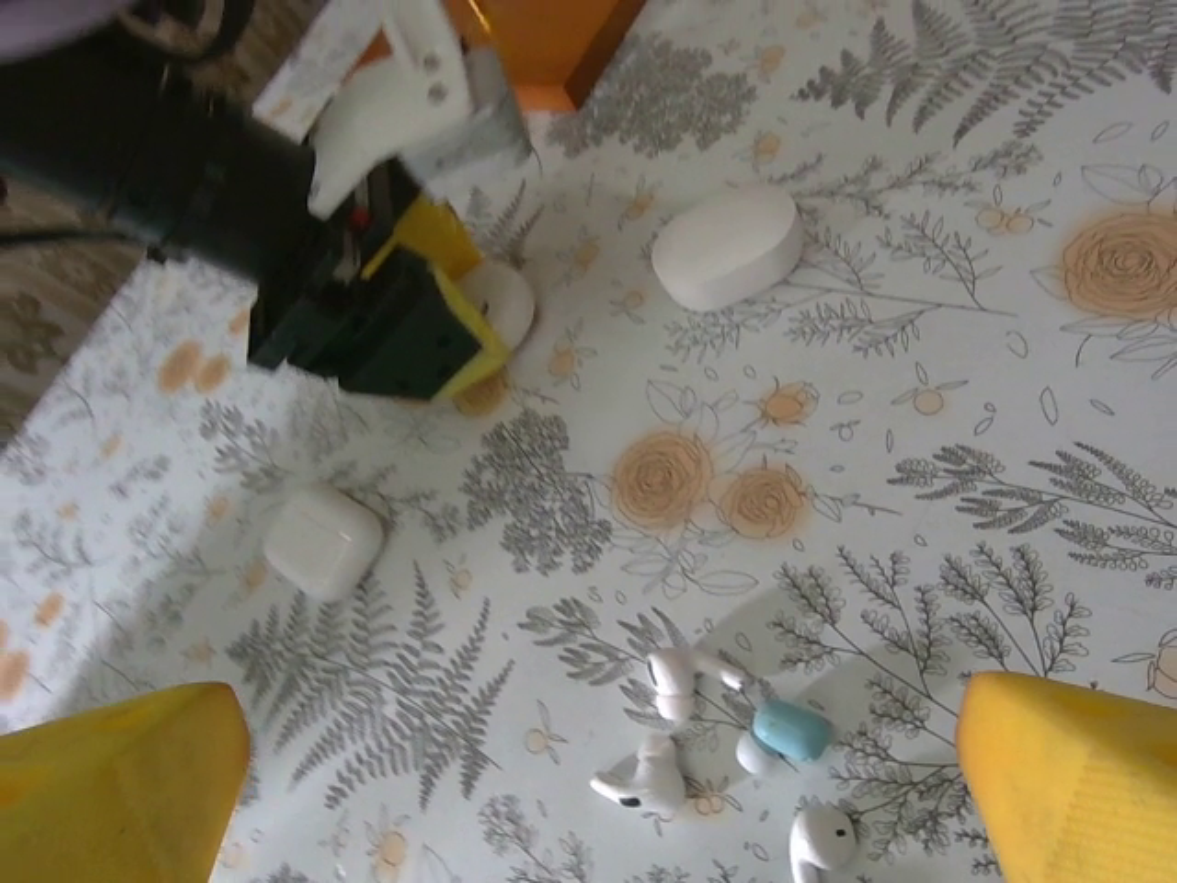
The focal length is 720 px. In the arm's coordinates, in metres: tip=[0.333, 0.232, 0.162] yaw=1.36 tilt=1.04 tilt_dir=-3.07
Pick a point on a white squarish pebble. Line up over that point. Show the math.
White squarish pebble: pixel (322, 538)
Spot straight below the gripper: (818, 792)
Error right in the image: about -0.191 m
Error up in the image: about 0.108 m
Image right, in the arm's axes = (cos(yaw), sin(yaw)) = (cos(1.36), sin(1.36)) = (0.209, 0.978)
Image up, in the arm's axes = (-sin(yaw), cos(yaw)) = (-0.978, 0.209)
Move = error right * image right + error up * image up = -0.191 * (0.209, 0.978) + 0.108 * (-0.978, 0.209) = (-0.146, -0.164) m
Goal = tip + move = (0.333, 0.232) + (-0.146, -0.164) = (0.187, 0.068) m
Distance to move = sqrt((-0.146)^2 + (-0.164)^2) = 0.220 m
Already lined up (within 0.02 m)? 0.220 >= 0.02, so no
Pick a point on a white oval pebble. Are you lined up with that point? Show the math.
White oval pebble: pixel (731, 249)
Spot straight below the gripper: (818, 792)
Error right in the image: about 0.005 m, after correcting for the viewing angle (in raw pixels, the point is left of the landing spot)
Error up in the image: about 0.186 m
Image right, in the arm's axes = (cos(yaw), sin(yaw)) = (cos(1.36), sin(1.36)) = (0.209, 0.978)
Image up, in the arm's axes = (-sin(yaw), cos(yaw)) = (-0.978, 0.209)
Move = error right * image right + error up * image up = 0.005 * (0.209, 0.978) + 0.186 * (-0.978, 0.209) = (-0.181, 0.044) m
Goal = tip + move = (0.333, 0.232) + (-0.181, 0.044) = (0.152, 0.276) m
Distance to move = sqrt((-0.181)^2 + 0.044^2) = 0.186 m
Lined up (within 0.02 m)? 0.186 >= 0.02, so no
